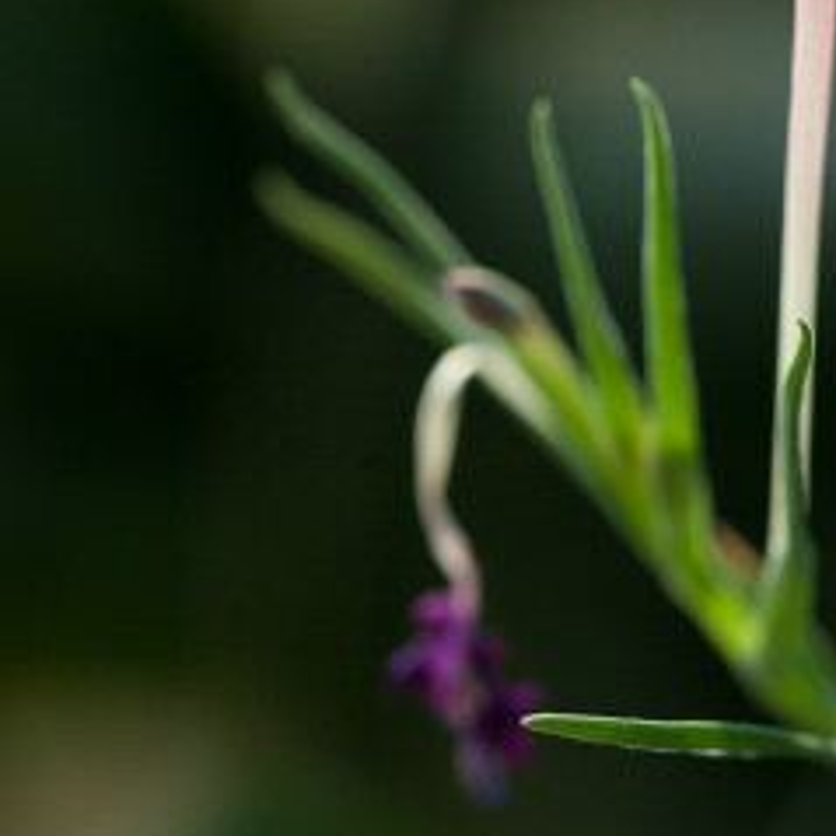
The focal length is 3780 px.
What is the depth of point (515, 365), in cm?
21.4
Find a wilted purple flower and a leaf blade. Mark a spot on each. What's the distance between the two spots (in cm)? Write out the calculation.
Wilted purple flower: pixel (456, 606), depth ~ 21.2 cm
Leaf blade: pixel (666, 292), depth ~ 20.1 cm
Offset in the image plane ~ 2.1 cm
Depth offset = 21.2 - 20.1 = 1.1 cm
Total distance = sqrt(offset in the image plane**2 + depth offset**2) = sqrt(2.1**2 + 1.1**2) = 2.4 cm
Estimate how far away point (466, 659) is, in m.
0.21
